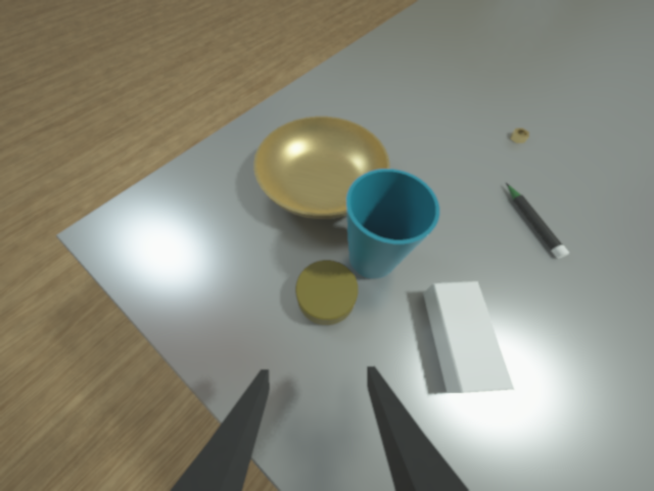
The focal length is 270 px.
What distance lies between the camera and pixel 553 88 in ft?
1.458

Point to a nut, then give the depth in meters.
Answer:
(519,135), 0.372 meters

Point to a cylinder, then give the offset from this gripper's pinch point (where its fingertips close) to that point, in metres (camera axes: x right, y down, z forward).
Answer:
(326, 292), offset (0.005, -0.039, 0.078)

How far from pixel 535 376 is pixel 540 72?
20.13 inches

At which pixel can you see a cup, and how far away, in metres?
(387, 217), 0.266 metres

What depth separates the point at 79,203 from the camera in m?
1.173

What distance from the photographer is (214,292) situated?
10.49 inches

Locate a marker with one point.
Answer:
(538, 223)

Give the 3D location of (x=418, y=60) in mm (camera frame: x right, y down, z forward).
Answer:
(162, -327, 477)

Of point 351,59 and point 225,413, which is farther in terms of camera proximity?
point 351,59

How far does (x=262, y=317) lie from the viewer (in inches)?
10.05

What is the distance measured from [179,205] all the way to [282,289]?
16.5 cm

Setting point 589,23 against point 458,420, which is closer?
point 458,420

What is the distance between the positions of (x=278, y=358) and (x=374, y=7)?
9.129ft

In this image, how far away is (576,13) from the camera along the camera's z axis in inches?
22.80

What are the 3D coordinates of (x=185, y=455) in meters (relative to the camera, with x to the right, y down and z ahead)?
(-0.401, 0.594, 0.762)

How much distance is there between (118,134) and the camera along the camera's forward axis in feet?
4.540

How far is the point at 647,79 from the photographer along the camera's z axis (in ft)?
1.520

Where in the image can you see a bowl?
(316,164)

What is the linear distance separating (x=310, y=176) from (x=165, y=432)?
89.8cm

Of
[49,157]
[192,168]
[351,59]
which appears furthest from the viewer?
[49,157]

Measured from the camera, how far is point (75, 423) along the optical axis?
0.792 m

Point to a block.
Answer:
(466, 339)
